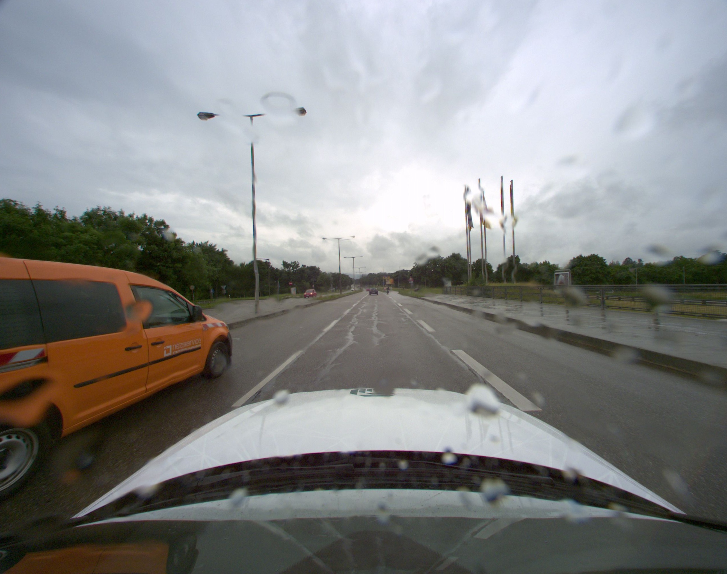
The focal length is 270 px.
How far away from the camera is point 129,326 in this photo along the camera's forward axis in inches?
118

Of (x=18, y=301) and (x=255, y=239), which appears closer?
(x=18, y=301)

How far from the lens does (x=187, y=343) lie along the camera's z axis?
12.2ft

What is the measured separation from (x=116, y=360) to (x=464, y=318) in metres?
12.0

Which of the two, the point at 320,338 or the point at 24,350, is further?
the point at 320,338

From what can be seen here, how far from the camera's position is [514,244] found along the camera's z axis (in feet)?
162

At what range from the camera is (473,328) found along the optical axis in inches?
372

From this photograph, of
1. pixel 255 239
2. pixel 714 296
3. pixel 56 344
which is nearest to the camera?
pixel 56 344

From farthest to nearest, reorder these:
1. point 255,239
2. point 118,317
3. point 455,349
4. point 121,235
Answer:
point 121,235 → point 255,239 → point 455,349 → point 118,317

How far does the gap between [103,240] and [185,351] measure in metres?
25.5

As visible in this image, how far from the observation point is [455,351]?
6323 mm

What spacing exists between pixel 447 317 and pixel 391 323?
11.6ft

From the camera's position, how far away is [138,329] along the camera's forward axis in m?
3.24

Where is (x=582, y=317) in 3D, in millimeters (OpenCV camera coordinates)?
(7638, 1113, 9691)

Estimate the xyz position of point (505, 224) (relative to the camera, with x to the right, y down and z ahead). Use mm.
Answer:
(26508, -11725, 52607)

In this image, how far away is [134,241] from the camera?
78.1 ft

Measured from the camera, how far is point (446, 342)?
23.9 feet

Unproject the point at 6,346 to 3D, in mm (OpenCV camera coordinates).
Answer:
(-2657, 442, 1995)

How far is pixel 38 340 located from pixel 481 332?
907cm

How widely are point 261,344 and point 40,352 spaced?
5104 millimetres

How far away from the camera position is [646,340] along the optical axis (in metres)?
5.88

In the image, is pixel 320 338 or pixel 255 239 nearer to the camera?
pixel 320 338

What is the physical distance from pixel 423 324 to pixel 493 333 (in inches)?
107
